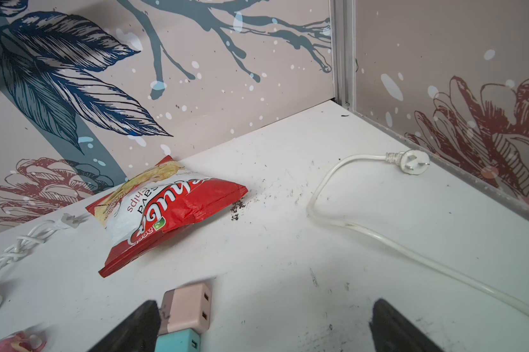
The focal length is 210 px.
In the left-right direction, the loose pink charger @ column 188, row 307 is displaced from the claw by 7.5 centimetres to the left.
Along the camera's viewing axis, the loose pink charger @ column 188, row 307 is 21.4 centimetres out.
